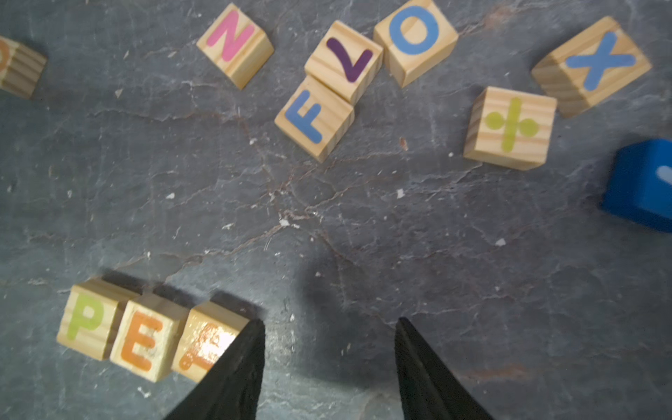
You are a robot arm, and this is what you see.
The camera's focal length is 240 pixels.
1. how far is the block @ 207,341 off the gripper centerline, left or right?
Best guess: 61 mm to the left.
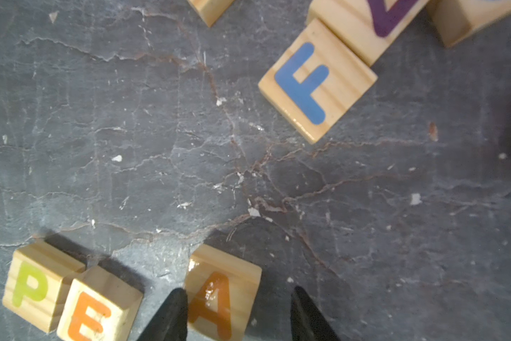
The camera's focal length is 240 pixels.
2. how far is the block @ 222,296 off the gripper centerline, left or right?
Best guess: 8 mm to the left.
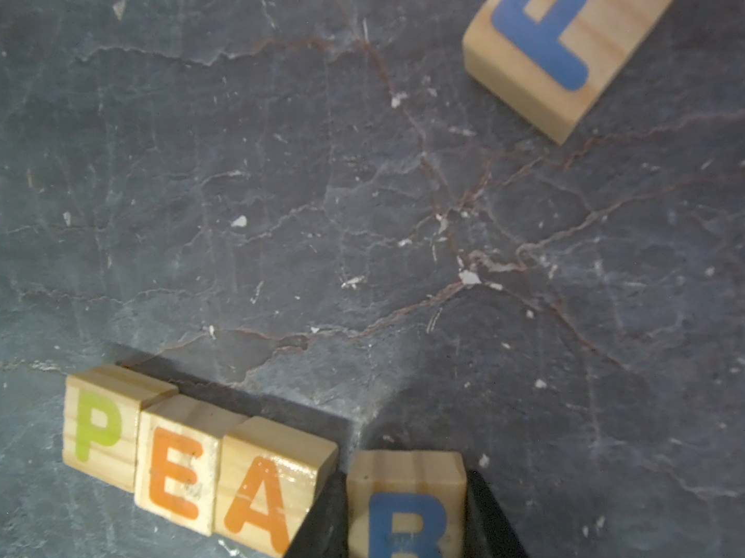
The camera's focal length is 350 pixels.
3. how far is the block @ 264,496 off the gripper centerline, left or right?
Best guess: 41 mm to the left.
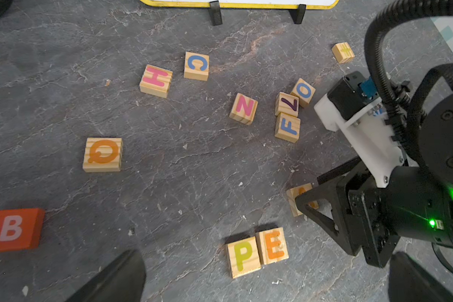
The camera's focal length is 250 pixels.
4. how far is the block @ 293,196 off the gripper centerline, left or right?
Best guess: 37 mm to the right.
